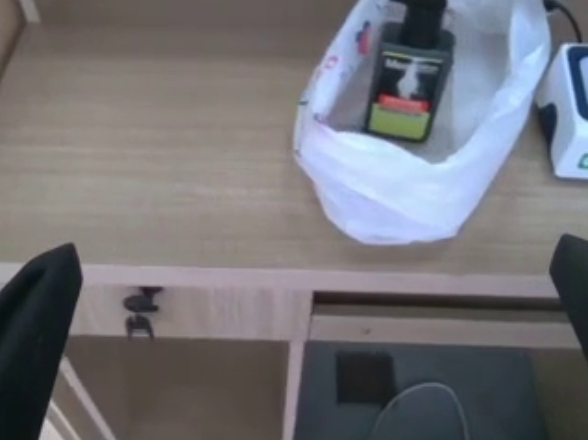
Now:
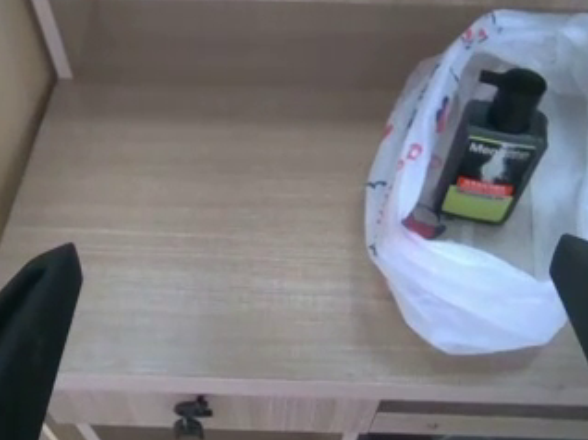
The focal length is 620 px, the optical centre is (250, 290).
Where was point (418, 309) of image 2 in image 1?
[336, 203]
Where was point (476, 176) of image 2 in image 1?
[394, 93]
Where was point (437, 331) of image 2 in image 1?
[352, 222]
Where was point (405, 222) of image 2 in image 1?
[320, 119]
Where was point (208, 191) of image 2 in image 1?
[159, 115]
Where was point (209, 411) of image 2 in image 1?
[156, 306]
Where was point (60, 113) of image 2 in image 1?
[27, 51]
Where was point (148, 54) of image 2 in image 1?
[111, 1]
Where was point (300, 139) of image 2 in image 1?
[246, 73]
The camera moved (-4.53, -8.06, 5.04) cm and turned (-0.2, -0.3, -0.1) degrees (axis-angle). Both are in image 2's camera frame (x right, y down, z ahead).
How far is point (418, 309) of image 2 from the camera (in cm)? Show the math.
In image 1: (336, 203)
Lens distortion: small
Without the rotation = (336, 203) rotated by (0.2, 0.3, 0.1) degrees = (340, 201)
Disparity in y = 201 - 309 = -108 px
Pixels from centre = 201 - 290 = -89 px
Depth = (focal length × move down - pixels from centre × move ahead) / disparity = (620 × (-8.06) - (-89) × 5.04) / (-108) = (-4997.2 - (-448.56)) / (-108) = -4548.64 / (-108) = 42.1 cm
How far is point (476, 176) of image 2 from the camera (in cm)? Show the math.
In image 1: (394, 93)
Lens distortion: small
Without the rotation = (394, 93) rotated by (0.2, 0.3, 0.1) degrees = (398, 91)
Disparity in y = 91 - 176 = -85 px
Pixels from centre = 91 - 290 = -199 px
Depth = (focal length × move down - pixels from centre × move ahead) / disparity = (620 × (-8.06) - (-199) × 5.04) / (-85) = (-4997.2 - (-1002.96)) / (-85) = -3994.24 / (-85) = 47.0 cm
